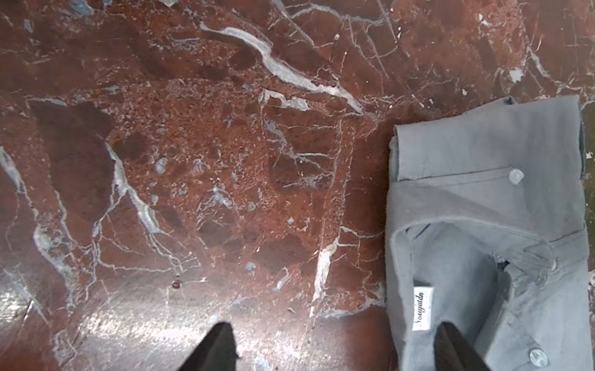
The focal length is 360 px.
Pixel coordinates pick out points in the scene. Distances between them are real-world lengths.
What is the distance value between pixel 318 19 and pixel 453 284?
218 millimetres

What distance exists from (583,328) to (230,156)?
354 millimetres

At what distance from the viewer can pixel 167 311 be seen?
0.761 feet

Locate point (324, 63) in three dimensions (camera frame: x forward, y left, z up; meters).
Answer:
(0.255, -0.020, 0.085)

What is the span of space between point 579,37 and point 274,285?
0.433 metres

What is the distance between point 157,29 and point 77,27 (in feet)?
0.129

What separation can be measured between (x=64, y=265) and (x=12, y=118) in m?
0.076

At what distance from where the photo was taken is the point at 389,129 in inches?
11.09

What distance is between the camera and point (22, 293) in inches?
8.07

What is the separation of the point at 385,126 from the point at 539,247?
0.467 feet

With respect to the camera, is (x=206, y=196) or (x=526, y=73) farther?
(x=526, y=73)

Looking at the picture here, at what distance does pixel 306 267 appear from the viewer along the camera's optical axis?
26.4 centimetres

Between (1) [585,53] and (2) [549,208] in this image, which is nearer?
(2) [549,208]

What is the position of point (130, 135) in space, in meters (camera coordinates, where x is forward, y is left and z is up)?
(0.214, 0.094, 0.028)

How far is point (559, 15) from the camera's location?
0.358m

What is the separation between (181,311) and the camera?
0.235 metres

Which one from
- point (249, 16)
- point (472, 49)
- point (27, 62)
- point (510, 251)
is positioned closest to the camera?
point (27, 62)

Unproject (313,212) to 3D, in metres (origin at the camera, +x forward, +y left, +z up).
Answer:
(0.262, -0.013, -0.017)

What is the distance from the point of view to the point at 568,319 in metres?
0.308

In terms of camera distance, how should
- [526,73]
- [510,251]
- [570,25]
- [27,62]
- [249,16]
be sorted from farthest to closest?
[570,25]
[526,73]
[510,251]
[249,16]
[27,62]

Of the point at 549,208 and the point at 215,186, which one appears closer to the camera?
the point at 215,186

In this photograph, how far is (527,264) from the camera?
0.872 feet

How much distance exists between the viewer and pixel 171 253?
22.9 cm
